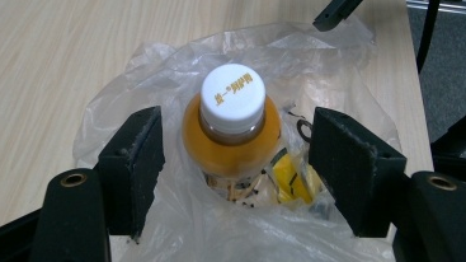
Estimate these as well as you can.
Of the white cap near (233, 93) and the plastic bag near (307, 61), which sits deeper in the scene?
The plastic bag

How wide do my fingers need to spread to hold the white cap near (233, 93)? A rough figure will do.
Approximately 29 mm

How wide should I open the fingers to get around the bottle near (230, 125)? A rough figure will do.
Approximately 55 mm

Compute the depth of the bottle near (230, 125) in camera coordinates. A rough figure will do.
Approximately 126 mm

